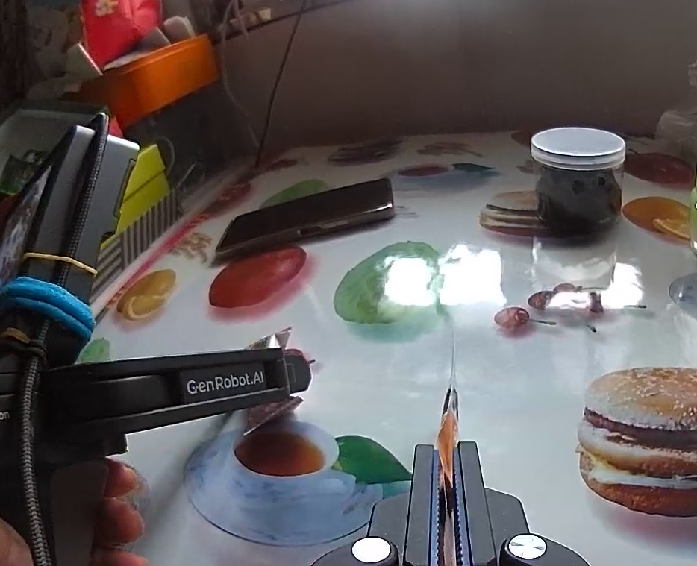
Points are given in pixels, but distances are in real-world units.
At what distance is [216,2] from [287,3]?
140 mm

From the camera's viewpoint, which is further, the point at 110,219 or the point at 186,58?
the point at 186,58

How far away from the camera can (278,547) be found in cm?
16.9

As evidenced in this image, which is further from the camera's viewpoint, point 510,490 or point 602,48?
point 602,48

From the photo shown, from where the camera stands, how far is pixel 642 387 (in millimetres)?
179

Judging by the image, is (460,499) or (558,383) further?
(558,383)

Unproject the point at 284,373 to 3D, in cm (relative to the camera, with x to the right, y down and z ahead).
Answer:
(-2.2, 3.0, 15.5)

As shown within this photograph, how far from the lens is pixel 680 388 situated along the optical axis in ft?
0.56

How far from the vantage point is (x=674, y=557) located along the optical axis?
11.2 centimetres

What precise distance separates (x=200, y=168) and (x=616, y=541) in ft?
2.21

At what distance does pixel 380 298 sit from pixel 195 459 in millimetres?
148

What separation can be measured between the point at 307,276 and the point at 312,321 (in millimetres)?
57

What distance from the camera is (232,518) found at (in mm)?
187

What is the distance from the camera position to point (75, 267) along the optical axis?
0.12m

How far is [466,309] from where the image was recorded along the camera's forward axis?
0.851 feet

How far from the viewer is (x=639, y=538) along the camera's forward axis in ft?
0.41

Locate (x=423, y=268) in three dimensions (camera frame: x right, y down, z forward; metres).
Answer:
(0.050, -0.010, 0.307)

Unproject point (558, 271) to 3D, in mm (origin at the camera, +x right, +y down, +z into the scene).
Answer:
(130, -9, 266)

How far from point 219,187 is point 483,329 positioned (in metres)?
0.46

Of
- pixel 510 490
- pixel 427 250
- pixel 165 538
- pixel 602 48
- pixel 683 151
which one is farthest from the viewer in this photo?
pixel 602 48

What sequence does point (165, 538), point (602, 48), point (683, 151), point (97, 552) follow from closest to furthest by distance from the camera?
1. point (97, 552)
2. point (165, 538)
3. point (683, 151)
4. point (602, 48)

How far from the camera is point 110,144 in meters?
0.13

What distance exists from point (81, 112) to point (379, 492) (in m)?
0.53
